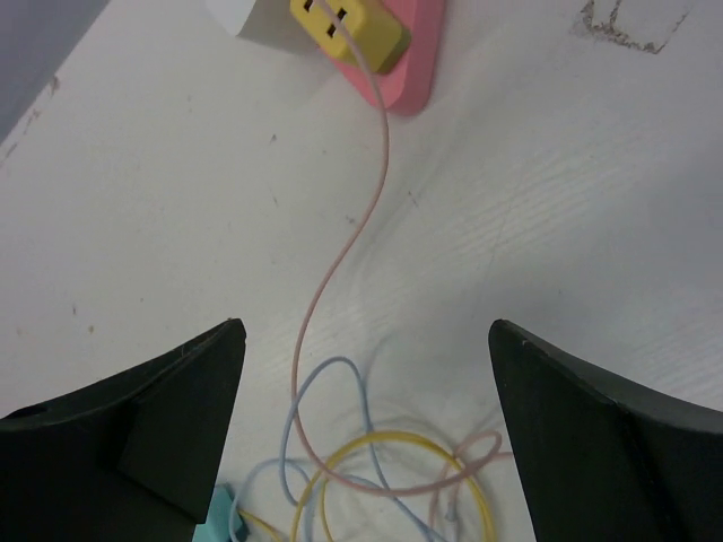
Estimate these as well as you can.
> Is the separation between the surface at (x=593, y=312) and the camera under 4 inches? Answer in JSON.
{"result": false}
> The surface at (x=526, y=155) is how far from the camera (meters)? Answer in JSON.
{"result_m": 0.239}
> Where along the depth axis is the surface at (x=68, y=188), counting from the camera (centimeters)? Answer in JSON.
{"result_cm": 38.6}
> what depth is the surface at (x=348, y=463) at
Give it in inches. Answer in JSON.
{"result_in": 11.7}
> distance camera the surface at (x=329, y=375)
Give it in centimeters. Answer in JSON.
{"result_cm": 29.7}
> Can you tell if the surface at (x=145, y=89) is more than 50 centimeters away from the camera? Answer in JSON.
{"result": false}
